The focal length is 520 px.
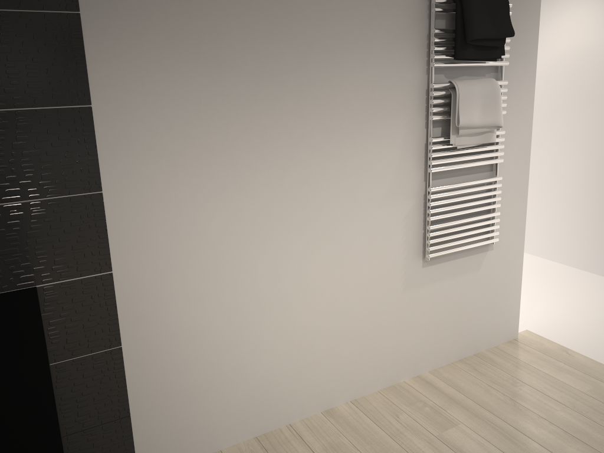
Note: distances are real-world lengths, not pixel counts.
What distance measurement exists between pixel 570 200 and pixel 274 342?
2.90 m

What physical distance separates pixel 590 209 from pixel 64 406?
3.66 m

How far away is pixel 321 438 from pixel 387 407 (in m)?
0.37

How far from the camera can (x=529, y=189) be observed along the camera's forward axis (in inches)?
169

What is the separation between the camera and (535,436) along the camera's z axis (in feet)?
7.09

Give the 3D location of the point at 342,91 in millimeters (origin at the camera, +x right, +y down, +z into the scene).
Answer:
(163, -476, 2107)

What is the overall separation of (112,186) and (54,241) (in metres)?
0.25

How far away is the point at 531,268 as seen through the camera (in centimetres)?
408

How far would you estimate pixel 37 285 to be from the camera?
169cm

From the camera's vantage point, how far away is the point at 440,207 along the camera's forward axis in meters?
2.49

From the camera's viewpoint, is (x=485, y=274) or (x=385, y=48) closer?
(x=385, y=48)

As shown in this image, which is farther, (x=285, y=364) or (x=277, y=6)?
(x=285, y=364)

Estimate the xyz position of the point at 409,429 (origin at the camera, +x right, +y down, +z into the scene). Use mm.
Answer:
(460, 940, 2236)

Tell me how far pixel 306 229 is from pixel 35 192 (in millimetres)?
1005

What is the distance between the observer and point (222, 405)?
211cm

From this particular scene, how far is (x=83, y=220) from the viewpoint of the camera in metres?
1.71

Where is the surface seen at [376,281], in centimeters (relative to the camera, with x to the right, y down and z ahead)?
(34, 33, 239)

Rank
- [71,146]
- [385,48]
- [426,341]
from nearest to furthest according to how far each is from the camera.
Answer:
[71,146]
[385,48]
[426,341]

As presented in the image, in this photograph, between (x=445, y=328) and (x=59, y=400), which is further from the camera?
(x=445, y=328)

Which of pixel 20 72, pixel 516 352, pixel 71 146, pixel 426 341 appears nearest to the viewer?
pixel 20 72

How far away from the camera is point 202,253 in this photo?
6.38 feet

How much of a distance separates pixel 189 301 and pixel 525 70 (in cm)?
196

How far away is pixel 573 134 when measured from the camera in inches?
154
